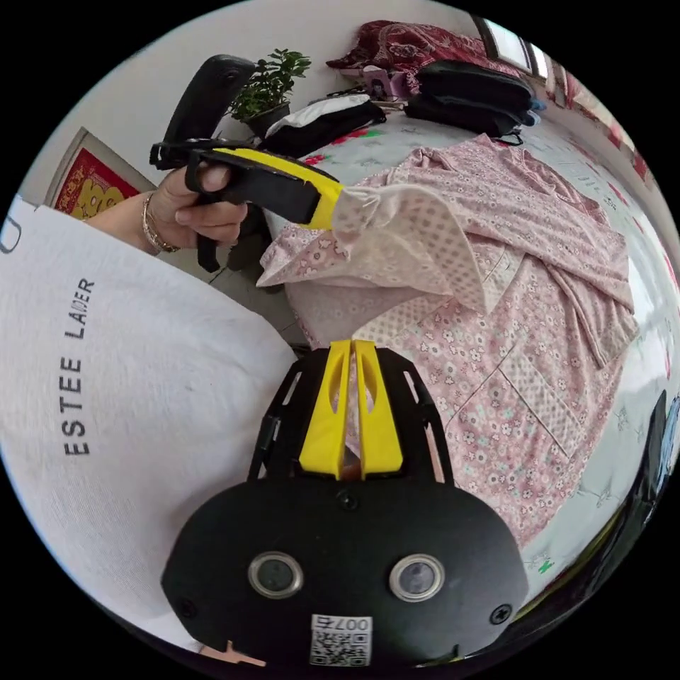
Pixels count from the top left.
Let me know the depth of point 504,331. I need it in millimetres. 165 millimetres
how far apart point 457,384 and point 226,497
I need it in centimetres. 19.4 centimetres
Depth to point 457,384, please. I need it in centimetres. 17.0 centimetres
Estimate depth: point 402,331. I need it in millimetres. 194 millimetres
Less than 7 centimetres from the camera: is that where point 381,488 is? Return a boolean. True
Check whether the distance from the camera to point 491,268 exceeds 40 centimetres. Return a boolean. False
